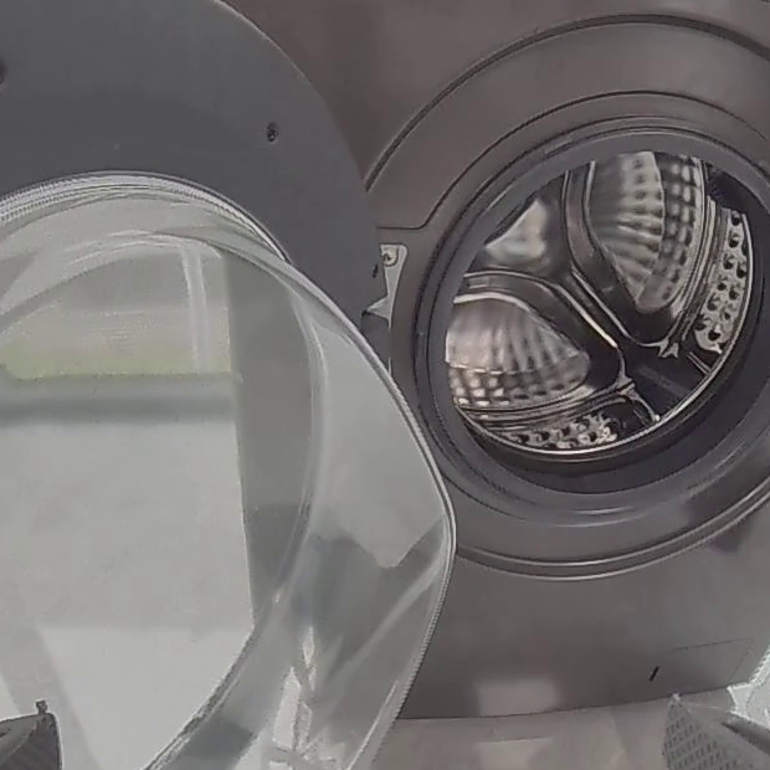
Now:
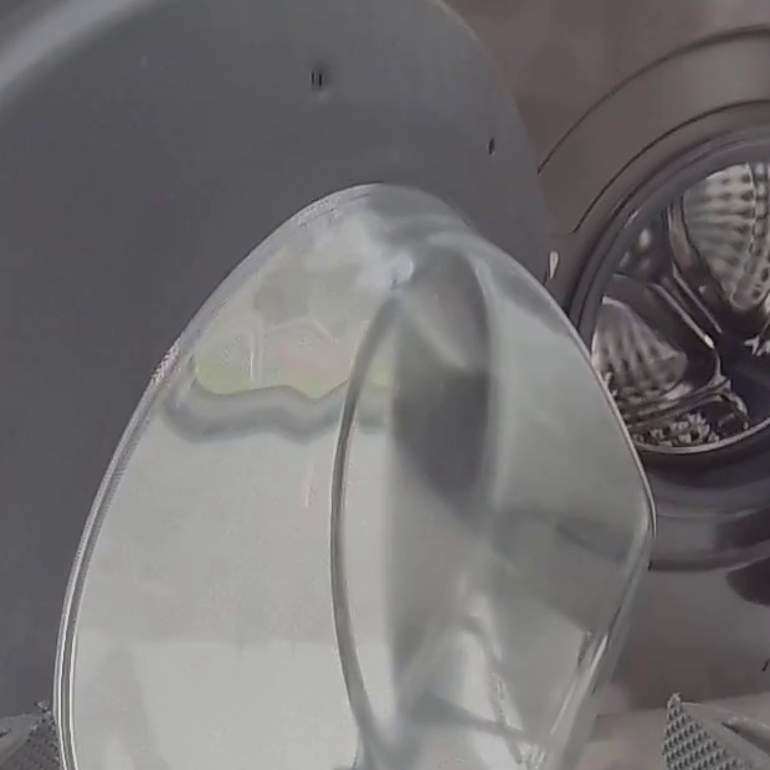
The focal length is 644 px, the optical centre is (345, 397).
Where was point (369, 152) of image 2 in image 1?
[76, 142]
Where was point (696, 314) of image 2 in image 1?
[598, 315]
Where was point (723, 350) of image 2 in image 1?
[627, 352]
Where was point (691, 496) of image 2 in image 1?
[578, 497]
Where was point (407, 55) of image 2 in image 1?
[133, 39]
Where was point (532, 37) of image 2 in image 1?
[375, 21]
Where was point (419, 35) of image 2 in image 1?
[151, 18]
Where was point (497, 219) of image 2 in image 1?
[292, 209]
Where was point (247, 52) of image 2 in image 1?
out of view
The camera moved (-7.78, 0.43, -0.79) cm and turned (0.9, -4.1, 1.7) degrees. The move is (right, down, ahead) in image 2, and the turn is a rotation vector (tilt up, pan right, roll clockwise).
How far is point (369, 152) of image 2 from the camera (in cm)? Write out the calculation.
Match in image 1: (76, 142)
Lens distortion: too large to triangulate
Estimated depth: about 19.5 cm
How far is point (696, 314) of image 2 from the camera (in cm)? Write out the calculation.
Match in image 1: (598, 315)
Lens distortion: too large to triangulate
Estimated depth: about 74.7 cm
